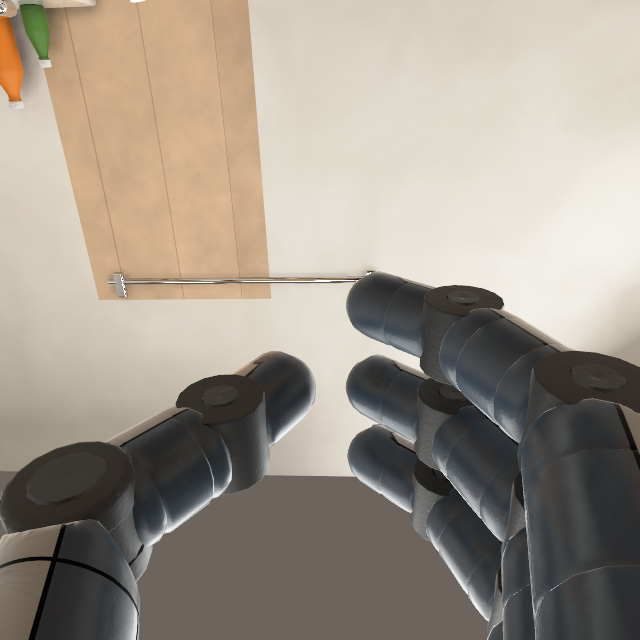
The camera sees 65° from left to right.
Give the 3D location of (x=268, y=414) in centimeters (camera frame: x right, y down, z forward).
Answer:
(-1.2, 2.2, 11.5)

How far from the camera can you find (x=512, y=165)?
4.372 feet

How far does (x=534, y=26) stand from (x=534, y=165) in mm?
323

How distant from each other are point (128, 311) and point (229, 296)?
329 millimetres

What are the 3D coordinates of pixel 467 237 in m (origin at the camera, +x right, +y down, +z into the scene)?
(0.415, -0.232, 1.422)

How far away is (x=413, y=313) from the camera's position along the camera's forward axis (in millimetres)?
106

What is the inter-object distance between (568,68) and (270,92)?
734 mm

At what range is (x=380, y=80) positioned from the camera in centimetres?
126.2

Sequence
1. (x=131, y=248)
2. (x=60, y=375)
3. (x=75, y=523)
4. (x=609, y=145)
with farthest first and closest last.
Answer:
1. (x=60, y=375)
2. (x=131, y=248)
3. (x=609, y=145)
4. (x=75, y=523)

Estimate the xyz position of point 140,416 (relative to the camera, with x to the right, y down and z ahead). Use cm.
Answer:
(-62.5, 33.6, 175.9)

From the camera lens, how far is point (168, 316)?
1.582 m

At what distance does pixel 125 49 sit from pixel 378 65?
0.633 m

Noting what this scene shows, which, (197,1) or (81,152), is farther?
(81,152)

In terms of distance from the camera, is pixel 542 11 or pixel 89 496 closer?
pixel 89 496

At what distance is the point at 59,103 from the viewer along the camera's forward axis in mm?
1326

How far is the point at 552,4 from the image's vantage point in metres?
1.174

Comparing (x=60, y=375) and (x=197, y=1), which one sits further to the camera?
(x=60, y=375)

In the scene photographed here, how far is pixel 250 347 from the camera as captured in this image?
5.298 ft

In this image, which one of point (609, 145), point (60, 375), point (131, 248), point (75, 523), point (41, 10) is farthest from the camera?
point (60, 375)

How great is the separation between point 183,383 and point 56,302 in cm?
46.8

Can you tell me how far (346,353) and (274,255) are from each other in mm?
388

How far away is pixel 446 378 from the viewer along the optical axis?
104 millimetres

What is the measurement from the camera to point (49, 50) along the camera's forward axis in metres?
1.273
